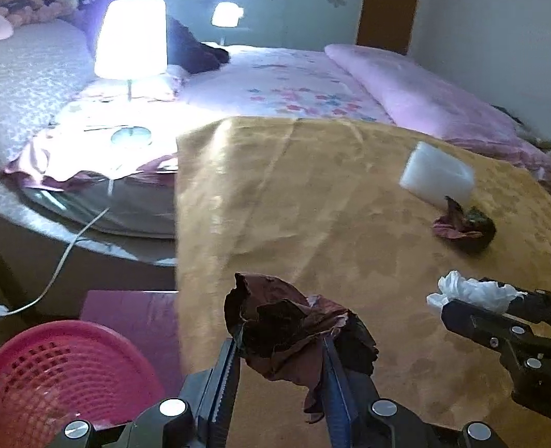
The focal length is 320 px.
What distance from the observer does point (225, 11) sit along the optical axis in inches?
75.85

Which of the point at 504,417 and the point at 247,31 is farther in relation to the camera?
the point at 247,31

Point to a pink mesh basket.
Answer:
(54, 392)

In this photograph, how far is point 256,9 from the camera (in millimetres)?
2918

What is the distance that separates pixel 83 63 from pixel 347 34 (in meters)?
3.044

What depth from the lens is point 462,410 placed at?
5.82 inches

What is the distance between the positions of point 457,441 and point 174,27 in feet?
5.274

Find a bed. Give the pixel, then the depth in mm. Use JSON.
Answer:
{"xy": [300, 82], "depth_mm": 1240}

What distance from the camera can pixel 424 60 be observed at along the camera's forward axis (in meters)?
3.458

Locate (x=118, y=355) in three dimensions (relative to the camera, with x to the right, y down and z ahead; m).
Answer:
(-0.130, 0.103, 0.223)

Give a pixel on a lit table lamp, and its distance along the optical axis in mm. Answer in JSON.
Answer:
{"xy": [130, 37], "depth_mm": 554}

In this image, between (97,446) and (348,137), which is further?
(348,137)

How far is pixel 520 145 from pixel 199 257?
1045mm

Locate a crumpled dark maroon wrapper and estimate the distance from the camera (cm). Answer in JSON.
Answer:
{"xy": [291, 335], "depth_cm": 10.9}

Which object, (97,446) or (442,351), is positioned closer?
(97,446)

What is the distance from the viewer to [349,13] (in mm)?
2983

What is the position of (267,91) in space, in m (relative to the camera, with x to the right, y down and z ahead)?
(-0.029, -0.479, 1.088)

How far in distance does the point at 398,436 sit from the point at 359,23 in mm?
3941

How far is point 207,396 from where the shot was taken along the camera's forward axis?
77 mm

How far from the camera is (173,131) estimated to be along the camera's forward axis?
0.778 m

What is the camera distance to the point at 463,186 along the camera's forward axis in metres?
0.299
